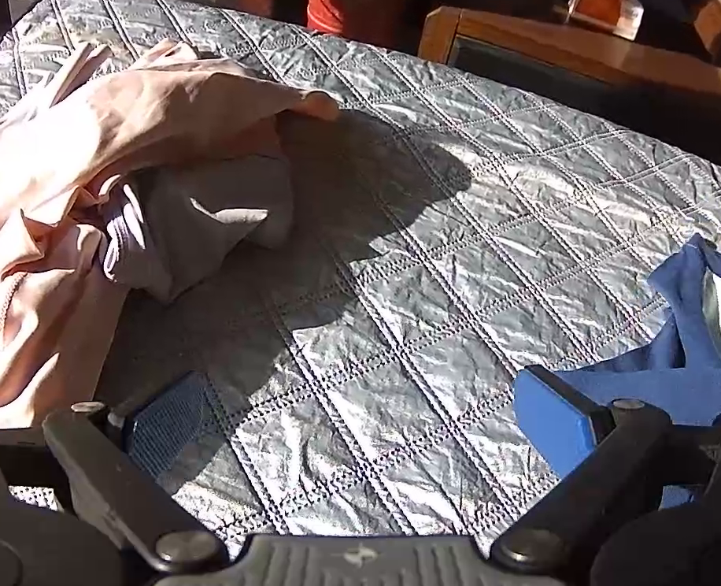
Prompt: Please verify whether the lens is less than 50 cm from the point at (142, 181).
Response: yes

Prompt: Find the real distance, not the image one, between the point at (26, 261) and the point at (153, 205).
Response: 7.6 cm

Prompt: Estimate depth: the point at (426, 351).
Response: 31.7 cm

